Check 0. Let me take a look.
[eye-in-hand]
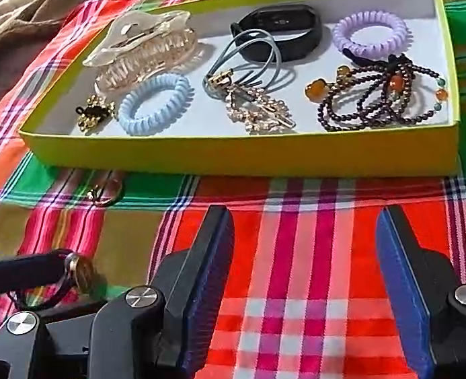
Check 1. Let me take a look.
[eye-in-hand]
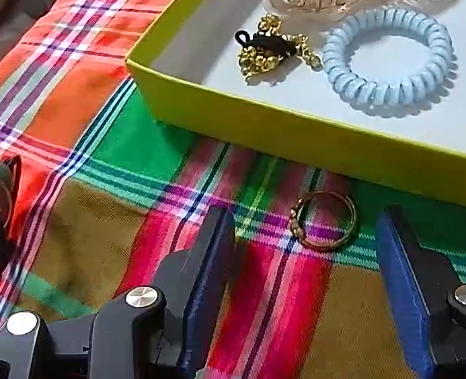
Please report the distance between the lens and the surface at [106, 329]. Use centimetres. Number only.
7.6

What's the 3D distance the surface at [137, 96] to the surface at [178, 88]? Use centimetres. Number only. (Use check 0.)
4.0

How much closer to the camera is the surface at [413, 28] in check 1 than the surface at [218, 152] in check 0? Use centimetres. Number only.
5.0

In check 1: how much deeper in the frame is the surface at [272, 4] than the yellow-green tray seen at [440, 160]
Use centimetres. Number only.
7.4

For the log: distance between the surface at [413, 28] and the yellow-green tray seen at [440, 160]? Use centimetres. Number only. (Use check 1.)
8.3

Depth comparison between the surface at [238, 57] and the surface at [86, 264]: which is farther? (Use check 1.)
surface at [238, 57]

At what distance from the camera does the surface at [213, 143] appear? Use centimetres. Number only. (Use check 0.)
19.9

